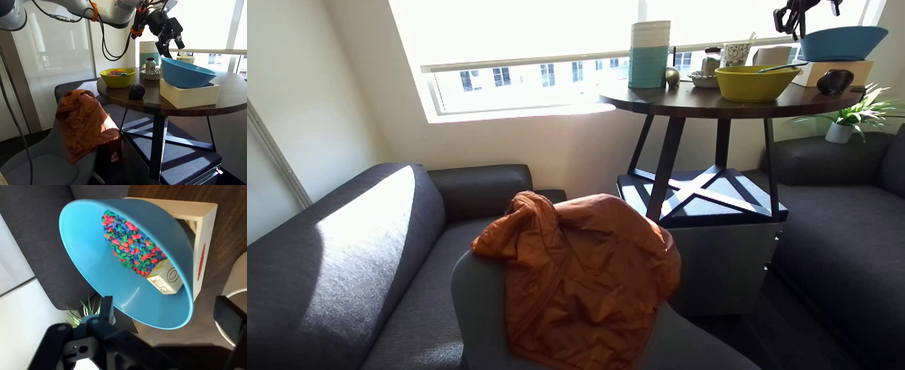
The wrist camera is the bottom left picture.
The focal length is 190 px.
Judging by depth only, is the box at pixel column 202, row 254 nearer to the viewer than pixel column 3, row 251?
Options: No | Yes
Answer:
Yes
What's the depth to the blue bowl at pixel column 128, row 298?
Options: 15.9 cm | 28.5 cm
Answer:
28.5 cm
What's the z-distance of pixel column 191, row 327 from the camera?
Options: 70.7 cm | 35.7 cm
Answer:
35.7 cm
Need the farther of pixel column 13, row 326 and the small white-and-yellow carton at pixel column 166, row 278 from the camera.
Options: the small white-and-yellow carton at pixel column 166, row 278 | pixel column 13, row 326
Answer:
pixel column 13, row 326
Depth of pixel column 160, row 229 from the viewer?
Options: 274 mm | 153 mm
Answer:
153 mm
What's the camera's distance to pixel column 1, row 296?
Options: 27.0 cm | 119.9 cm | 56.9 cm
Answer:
119.9 cm
